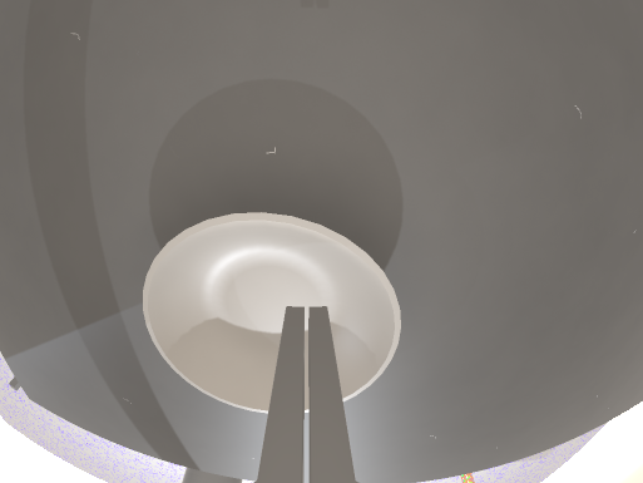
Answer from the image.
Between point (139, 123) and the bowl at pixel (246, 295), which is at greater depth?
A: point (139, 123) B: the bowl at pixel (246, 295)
B
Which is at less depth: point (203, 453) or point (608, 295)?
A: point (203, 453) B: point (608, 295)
B
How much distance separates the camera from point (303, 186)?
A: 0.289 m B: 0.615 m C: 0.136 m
C
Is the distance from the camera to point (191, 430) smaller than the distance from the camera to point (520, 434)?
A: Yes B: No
A
